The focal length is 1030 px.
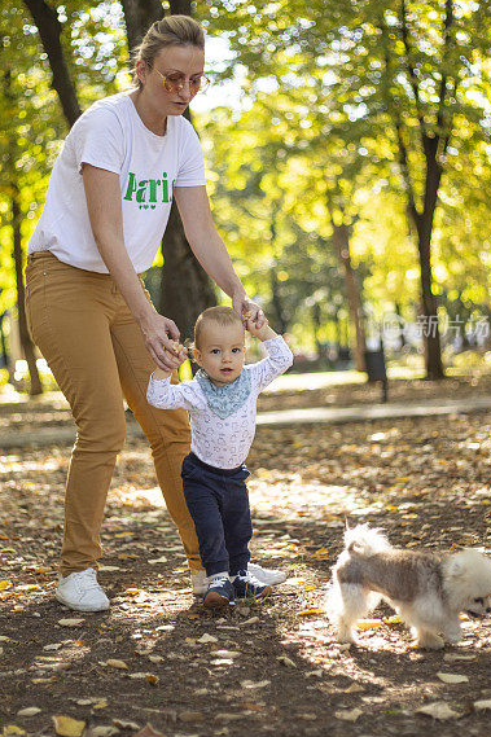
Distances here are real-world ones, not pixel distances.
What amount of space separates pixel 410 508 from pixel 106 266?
11.1 feet

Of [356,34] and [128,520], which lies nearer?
[128,520]

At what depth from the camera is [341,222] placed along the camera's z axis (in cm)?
2423

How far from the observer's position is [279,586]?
16.0ft

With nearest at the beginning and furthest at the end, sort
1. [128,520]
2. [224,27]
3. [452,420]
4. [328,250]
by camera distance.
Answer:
[128,520]
[452,420]
[224,27]
[328,250]

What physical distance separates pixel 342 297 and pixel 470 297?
14645mm

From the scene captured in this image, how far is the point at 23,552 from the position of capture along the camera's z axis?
6.16 meters

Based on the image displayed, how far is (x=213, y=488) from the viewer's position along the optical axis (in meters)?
4.35

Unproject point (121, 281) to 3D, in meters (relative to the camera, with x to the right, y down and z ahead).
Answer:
(-0.50, -0.35, 4.12)

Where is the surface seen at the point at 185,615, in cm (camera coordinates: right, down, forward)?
(-25, 105, 443)

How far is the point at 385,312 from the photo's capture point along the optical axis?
59354mm

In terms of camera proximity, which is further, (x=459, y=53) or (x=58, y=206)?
(x=459, y=53)

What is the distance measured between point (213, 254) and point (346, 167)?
47.0ft

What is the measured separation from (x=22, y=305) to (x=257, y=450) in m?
12.9

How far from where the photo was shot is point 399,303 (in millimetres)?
37174

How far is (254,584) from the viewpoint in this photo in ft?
15.2

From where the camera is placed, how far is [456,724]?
3.08 m

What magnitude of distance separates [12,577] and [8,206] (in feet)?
52.9

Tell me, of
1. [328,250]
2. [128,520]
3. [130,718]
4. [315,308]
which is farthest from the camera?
[315,308]

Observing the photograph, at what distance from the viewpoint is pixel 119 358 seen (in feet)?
15.3

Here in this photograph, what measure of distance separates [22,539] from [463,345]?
40.0m

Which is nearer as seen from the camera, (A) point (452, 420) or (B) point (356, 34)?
(A) point (452, 420)

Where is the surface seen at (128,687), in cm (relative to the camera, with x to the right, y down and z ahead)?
(-40, 110, 360)
